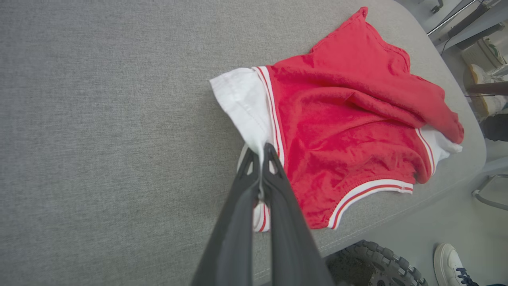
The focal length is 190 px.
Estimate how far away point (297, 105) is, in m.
0.207
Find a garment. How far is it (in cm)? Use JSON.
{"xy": [357, 121], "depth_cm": 23.5}
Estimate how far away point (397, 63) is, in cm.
32.3
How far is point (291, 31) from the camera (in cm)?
26.5
